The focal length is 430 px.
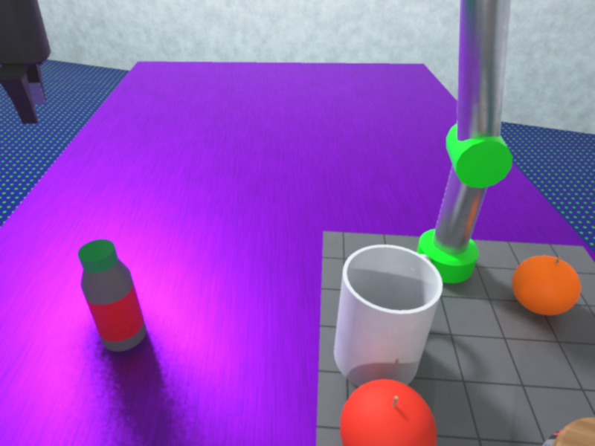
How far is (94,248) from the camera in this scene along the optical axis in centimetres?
37.6

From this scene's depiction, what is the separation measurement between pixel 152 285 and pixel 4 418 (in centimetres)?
17.9

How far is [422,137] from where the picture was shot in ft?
2.70

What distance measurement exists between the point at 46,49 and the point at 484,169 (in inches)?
17.40

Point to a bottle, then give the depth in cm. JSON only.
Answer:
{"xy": [111, 296], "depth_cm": 38.2}

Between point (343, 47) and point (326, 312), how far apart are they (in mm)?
2564

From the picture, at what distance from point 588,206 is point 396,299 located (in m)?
1.95

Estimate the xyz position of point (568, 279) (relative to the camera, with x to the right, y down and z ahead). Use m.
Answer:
(0.274, 0.057, 0.439)

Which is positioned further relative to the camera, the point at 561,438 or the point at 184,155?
the point at 184,155

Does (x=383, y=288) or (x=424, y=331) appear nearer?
(x=424, y=331)

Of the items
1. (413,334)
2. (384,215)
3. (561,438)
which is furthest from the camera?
(384,215)

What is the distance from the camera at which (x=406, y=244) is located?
1.851ft

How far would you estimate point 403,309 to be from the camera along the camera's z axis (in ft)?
1.40

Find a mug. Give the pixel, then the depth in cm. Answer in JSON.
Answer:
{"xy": [379, 330], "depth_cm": 34.5}

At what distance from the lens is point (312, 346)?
1.424ft

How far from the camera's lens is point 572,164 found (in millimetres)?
2256

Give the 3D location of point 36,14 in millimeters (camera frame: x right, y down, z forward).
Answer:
(-242, -194, 404)

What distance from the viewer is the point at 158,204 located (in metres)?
0.62

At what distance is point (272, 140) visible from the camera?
79.7cm
